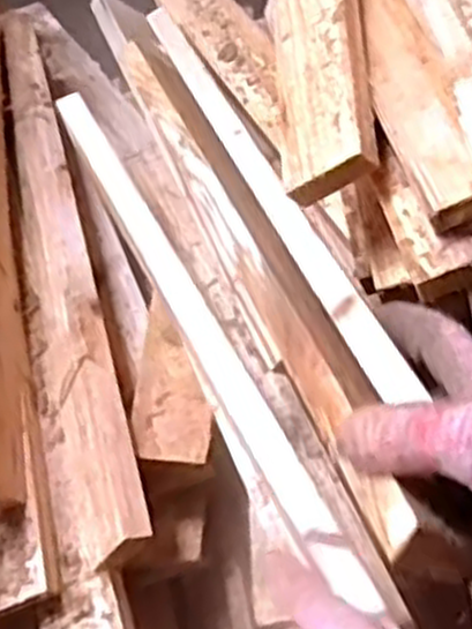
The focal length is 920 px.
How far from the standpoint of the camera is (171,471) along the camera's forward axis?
0.599 metres

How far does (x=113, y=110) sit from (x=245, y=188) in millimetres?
319

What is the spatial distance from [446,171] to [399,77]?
0.262 feet

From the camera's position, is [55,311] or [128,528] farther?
[55,311]

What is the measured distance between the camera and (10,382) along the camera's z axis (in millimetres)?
636

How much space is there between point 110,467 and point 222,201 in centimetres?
17.5

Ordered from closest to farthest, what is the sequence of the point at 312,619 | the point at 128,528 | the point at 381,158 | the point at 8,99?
1. the point at 312,619
2. the point at 381,158
3. the point at 128,528
4. the point at 8,99

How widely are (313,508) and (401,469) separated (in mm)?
112

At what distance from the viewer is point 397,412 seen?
38.6 centimetres

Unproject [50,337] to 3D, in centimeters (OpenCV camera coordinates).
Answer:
(-13.2, 1.5, 66.8)

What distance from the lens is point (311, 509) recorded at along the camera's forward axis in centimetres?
48.4

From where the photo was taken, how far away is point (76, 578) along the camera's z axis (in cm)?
59.4

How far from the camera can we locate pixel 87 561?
1.948 feet

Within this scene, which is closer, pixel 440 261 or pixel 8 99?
pixel 440 261

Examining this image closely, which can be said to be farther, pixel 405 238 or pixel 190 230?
pixel 190 230

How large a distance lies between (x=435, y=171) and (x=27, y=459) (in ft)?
1.084

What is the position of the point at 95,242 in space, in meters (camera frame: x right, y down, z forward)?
(-0.108, -0.055, 0.711)

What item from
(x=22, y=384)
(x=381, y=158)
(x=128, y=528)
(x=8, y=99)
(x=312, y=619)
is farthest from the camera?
(x=8, y=99)

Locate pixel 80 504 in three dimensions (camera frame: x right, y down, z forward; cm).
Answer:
(-9.9, 12.1, 61.1)

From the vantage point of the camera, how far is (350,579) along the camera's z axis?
45.8 centimetres

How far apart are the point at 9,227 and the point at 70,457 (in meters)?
0.192

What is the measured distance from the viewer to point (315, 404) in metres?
0.434

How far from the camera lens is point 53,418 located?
644 mm
